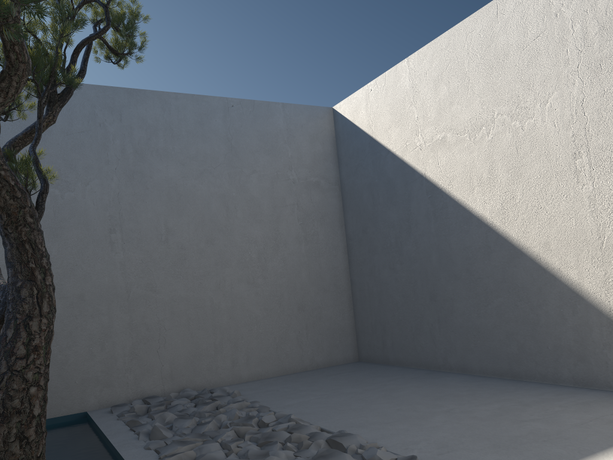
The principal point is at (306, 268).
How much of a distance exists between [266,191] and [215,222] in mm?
632

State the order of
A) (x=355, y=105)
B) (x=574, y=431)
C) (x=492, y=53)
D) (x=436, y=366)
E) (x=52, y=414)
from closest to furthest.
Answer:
(x=574, y=431), (x=492, y=53), (x=52, y=414), (x=436, y=366), (x=355, y=105)

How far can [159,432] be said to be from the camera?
3213 mm

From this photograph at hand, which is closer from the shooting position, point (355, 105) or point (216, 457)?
point (216, 457)

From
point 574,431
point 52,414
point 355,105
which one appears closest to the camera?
point 574,431

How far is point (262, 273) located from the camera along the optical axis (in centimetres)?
518

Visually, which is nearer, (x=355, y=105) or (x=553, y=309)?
(x=553, y=309)

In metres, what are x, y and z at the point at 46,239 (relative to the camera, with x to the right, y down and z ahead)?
(-2.10, -0.23, 4.29)

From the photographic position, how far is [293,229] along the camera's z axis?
539cm

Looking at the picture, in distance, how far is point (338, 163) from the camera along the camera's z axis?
225 inches

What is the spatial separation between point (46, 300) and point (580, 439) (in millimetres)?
2304

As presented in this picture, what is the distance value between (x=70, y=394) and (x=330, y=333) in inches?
98.3

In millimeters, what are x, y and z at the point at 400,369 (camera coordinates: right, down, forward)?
(864, 924, 4854)

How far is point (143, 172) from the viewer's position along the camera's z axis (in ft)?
15.5

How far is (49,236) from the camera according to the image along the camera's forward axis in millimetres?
4303

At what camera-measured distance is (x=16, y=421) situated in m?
1.46

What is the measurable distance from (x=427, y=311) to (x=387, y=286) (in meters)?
0.59

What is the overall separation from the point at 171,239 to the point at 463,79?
2.80 metres

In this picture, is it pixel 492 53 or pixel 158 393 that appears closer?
pixel 492 53

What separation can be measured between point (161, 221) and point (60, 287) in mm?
1013

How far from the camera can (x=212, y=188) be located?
16.4ft

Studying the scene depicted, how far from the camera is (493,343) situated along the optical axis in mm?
4034

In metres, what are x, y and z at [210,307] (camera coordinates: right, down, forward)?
(-0.89, 0.36, 4.90)
